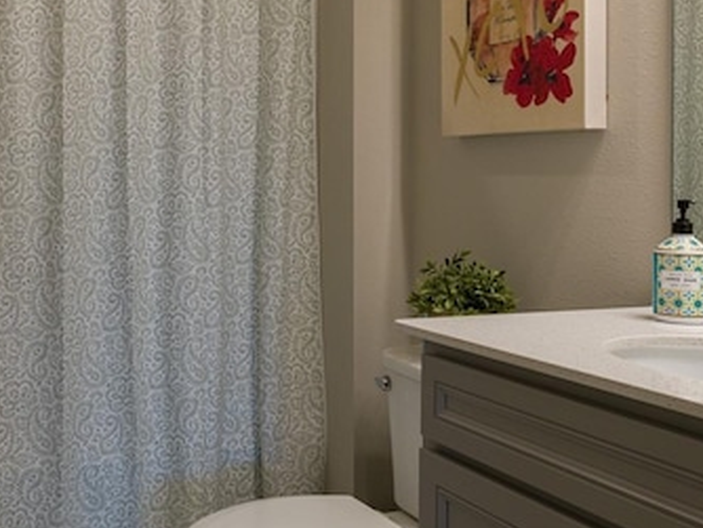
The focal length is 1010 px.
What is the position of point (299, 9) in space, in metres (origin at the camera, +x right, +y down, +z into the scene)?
(-0.13, -0.65, 2.60)

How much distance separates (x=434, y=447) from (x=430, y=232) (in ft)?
3.38

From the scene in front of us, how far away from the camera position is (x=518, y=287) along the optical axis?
2237 mm

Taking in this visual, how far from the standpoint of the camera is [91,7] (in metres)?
2.40

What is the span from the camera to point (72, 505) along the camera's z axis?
2.45 metres

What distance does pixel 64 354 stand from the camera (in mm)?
2409

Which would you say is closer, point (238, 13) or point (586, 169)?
point (586, 169)

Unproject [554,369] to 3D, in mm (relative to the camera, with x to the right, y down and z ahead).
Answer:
(258, 135, 1315)

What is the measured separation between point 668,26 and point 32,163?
4.69 feet

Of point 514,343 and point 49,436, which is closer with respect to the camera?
point 514,343

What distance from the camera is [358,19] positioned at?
2558 millimetres

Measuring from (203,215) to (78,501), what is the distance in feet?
2.55

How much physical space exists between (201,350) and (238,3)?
2.90 feet

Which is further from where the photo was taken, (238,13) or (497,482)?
(238,13)

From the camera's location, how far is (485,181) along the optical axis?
2342 mm

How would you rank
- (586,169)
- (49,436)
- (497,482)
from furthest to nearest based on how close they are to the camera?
(49,436), (586,169), (497,482)

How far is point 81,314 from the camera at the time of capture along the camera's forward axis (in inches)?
95.1

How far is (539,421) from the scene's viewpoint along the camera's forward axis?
4.49ft

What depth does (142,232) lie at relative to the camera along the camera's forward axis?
2.46 metres

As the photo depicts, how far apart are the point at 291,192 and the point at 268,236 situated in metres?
0.13

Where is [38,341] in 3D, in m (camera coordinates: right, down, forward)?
(-0.76, 0.19, 2.41)

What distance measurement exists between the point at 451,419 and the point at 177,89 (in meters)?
1.28

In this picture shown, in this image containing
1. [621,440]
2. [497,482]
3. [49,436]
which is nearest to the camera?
[621,440]
